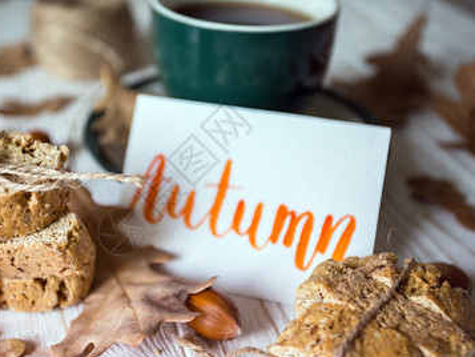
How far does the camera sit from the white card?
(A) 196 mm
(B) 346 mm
B
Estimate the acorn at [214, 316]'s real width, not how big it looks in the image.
18 mm
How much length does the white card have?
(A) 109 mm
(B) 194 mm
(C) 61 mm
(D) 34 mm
A
